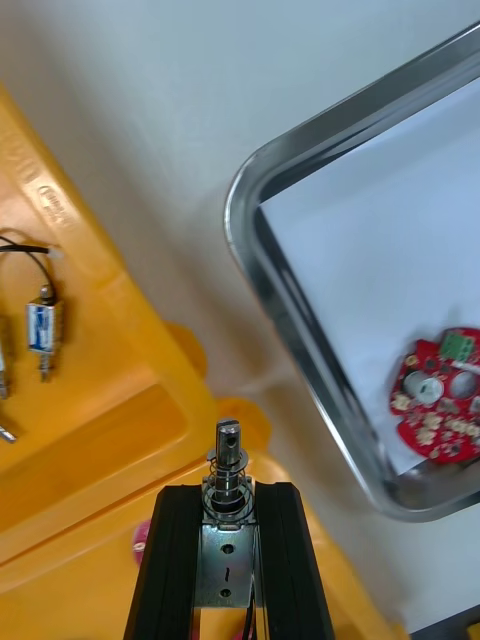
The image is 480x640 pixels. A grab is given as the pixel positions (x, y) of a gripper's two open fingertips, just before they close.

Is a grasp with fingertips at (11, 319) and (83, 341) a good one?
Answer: Yes

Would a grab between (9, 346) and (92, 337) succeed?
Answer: Yes

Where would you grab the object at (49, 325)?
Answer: [[15, 329], [80, 339]]

